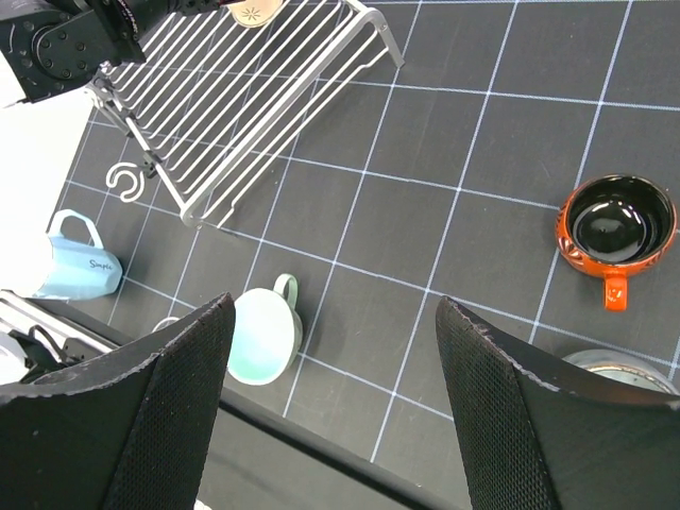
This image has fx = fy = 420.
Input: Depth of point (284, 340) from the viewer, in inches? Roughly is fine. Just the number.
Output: 18
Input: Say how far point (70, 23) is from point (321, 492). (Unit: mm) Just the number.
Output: 461
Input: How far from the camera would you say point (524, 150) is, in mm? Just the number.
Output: 406
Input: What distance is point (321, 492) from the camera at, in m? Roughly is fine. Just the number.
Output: 0.42
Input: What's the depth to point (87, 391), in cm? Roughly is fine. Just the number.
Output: 6
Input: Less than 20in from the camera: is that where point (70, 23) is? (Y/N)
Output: Y
